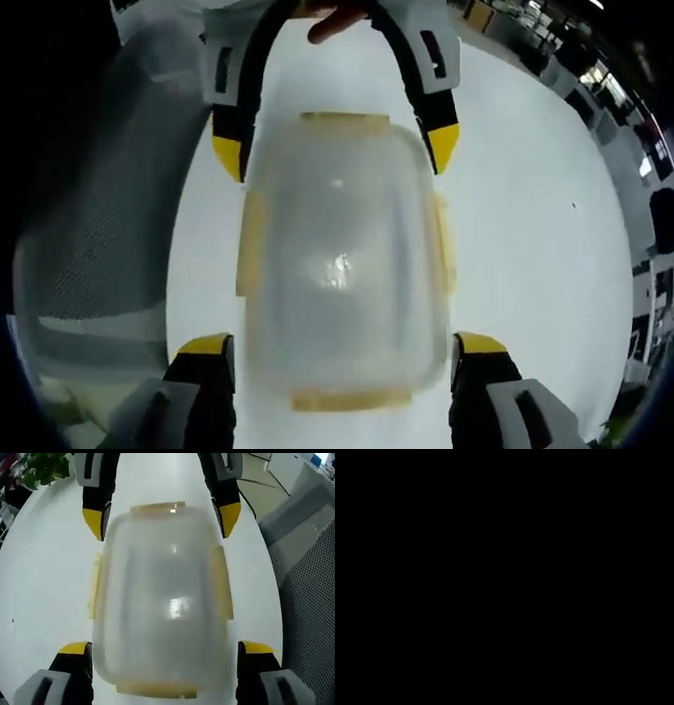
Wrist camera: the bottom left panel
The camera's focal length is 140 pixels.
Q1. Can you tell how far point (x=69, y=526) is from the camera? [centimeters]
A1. 25.6 cm

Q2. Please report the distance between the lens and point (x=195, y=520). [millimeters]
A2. 218 mm

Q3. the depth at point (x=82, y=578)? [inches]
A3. 8.0 in

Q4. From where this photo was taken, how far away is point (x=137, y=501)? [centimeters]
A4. 25.0 cm

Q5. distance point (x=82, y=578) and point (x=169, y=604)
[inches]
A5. 5.9 in

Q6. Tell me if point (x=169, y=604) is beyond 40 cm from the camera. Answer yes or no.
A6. No

